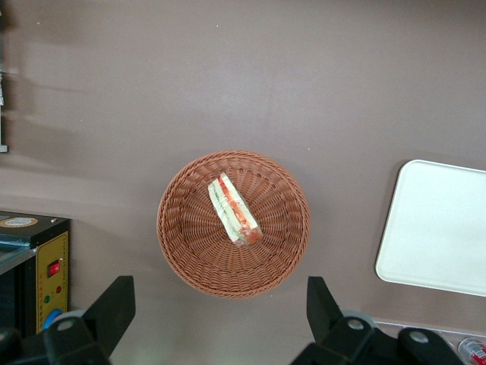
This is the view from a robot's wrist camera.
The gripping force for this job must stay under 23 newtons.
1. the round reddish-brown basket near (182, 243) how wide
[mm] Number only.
290
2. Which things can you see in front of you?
I can see a woven basket with a wrapped sandwich in it, a white tray, a black and yellow machine, part of a can-like item and my dark gripper fingers.
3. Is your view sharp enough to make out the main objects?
Yes, the lighting is fairly even and the main objects are clear enough to recognise, though fine detail is limited.
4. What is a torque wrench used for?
A torque wrench is used to tighten a nut or bolt to a specific torque.
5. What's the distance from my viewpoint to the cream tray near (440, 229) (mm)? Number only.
613
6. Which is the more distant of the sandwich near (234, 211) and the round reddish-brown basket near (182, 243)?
round reddish-brown basket
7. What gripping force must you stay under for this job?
I must stay under 23 newtons of gripping force.
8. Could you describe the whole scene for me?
I am looking down at a plain greyish-brown surface with a round woven basket near the middle, holding a wrapped sandwich. A pale rectangular tray is on the right, and a black and yellow machine with a red switch is on the left. My dark gripper fingers show along the bottom edge.
